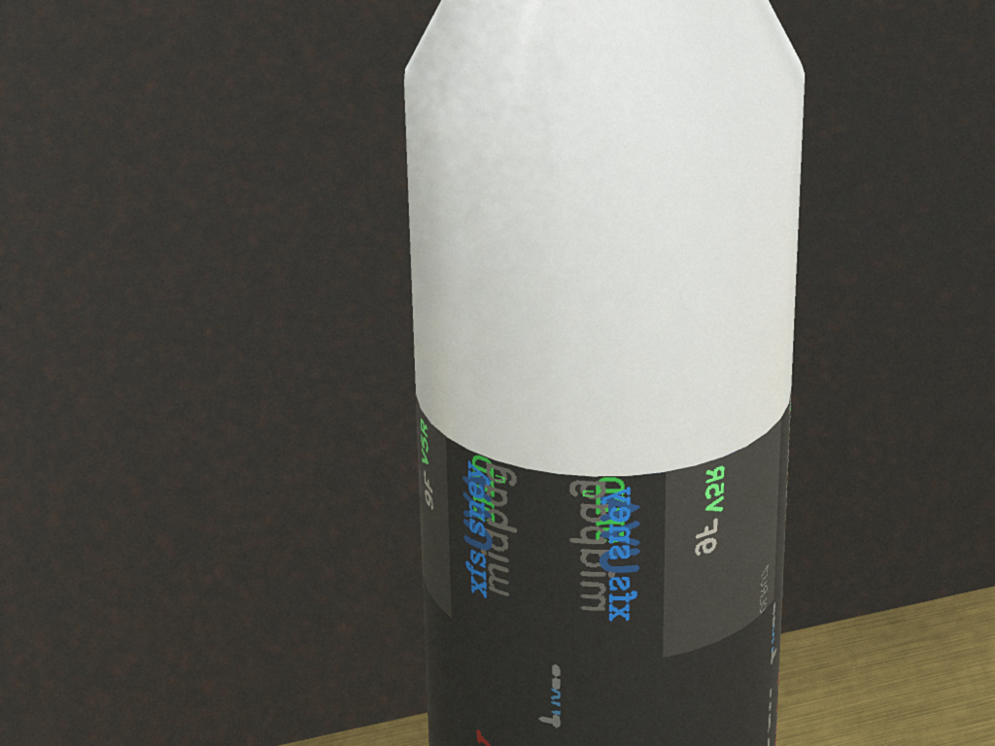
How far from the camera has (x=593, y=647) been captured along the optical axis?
1.802 ft

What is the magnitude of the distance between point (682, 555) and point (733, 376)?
0.044 meters

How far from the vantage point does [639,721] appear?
1.835ft

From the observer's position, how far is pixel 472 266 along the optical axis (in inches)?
20.38

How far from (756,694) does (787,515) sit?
1.964ft

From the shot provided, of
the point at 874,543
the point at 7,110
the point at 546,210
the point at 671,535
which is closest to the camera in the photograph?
the point at 546,210

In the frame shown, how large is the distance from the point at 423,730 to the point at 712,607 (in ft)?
0.586

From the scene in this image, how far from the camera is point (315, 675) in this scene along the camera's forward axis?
3.663 ft

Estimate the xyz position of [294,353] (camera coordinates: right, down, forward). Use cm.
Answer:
(-8.7, -0.9, 103.9)

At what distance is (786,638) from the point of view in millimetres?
747

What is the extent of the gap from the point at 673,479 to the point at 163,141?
49.2 cm

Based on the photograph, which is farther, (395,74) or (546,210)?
(395,74)

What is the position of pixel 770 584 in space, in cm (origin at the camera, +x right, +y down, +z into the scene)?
(6.4, 5.0, 56.9)

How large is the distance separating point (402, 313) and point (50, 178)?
169 mm

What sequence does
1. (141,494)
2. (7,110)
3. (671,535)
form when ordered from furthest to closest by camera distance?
1. (141,494)
2. (7,110)
3. (671,535)

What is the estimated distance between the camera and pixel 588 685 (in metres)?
0.554

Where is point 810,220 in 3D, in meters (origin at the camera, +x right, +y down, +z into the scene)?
(0.143, -0.070, 1.101)

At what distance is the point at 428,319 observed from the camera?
538 mm

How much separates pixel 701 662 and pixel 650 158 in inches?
5.06

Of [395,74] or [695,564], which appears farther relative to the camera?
[395,74]

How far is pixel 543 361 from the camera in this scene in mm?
518

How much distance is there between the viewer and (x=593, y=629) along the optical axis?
21.53 inches

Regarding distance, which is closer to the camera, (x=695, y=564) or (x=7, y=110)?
(x=695, y=564)
